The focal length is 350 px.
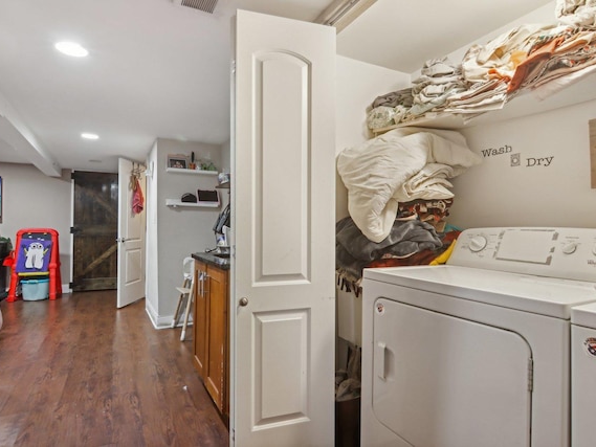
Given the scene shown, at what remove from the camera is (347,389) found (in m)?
1.73

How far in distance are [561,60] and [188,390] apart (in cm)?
261

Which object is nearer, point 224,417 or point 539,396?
point 539,396

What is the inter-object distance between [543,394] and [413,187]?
0.94 m

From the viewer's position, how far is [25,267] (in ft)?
16.6

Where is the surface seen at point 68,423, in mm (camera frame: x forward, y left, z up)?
(1926, 1296, -1129)

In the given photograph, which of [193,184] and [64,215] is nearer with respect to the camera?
[193,184]

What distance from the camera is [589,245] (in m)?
1.20

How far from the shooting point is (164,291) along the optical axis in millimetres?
3875

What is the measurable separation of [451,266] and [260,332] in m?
0.89

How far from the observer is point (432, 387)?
1104mm

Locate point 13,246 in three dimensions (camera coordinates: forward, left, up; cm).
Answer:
(544, 457, -37)

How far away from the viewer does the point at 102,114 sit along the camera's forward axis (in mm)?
3015

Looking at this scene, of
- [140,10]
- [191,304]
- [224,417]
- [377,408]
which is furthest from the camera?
[191,304]

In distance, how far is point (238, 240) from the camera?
4.73ft

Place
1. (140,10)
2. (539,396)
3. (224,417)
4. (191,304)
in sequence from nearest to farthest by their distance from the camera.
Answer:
(539,396), (140,10), (224,417), (191,304)

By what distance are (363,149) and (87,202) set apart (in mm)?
5742

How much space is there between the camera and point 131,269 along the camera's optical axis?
4761mm

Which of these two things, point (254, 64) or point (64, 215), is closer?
point (254, 64)

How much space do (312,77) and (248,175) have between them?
0.54 meters

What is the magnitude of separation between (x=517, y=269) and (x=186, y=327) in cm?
324

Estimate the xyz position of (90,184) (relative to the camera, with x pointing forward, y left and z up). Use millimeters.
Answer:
(5885, 3572, 667)

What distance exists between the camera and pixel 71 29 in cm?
172
